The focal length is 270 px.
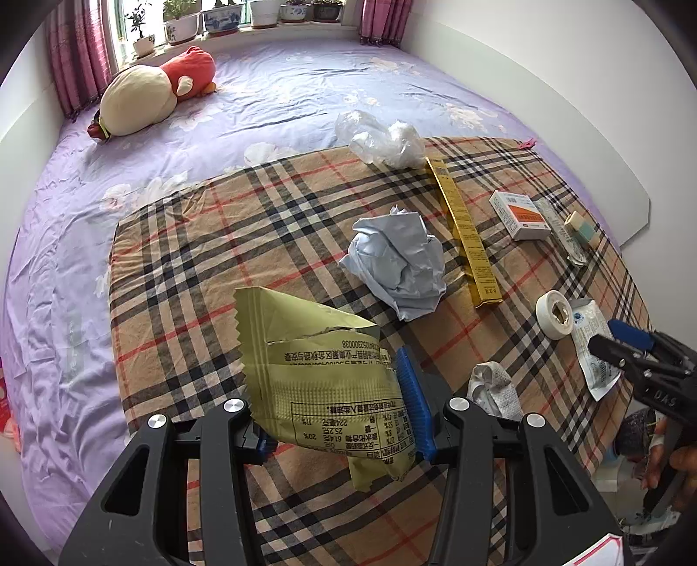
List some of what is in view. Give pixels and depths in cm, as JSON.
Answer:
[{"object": "torn olive-green snack wrapper", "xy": [318, 379], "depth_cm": 7.2}, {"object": "plaid cloth", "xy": [244, 227], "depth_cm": 17.9}]

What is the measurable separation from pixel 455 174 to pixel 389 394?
242 millimetres

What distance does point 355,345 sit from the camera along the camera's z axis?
79 millimetres

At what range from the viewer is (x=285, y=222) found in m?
0.184

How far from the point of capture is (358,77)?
934mm

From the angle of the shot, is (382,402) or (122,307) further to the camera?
(122,307)

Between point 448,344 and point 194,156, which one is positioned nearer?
point 448,344

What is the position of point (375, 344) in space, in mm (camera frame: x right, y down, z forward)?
(9, 19, 85)

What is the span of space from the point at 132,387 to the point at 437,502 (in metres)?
0.191

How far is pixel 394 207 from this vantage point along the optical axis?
0.203 metres

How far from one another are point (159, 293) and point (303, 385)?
0.137m

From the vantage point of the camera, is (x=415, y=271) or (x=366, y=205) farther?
(x=366, y=205)

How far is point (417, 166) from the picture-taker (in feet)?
0.735

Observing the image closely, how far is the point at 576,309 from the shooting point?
18.3 centimetres

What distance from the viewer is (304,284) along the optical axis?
163mm

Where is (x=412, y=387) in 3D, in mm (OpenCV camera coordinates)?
(23, 35, 87)

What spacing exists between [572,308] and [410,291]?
0.183 meters

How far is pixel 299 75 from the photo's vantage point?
874 mm
